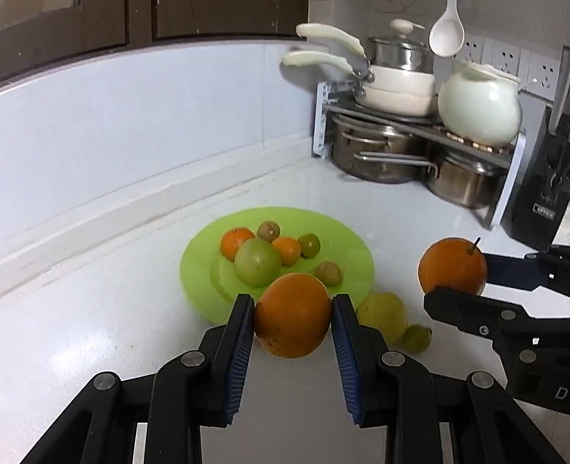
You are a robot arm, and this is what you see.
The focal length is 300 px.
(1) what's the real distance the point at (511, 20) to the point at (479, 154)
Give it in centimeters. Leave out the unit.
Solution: 35.1
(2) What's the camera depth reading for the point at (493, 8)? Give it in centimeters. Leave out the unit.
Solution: 38.2
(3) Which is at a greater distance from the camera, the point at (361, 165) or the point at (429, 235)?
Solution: point at (361, 165)
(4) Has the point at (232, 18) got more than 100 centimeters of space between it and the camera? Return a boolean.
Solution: False
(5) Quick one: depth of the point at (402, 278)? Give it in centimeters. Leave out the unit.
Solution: 34.4
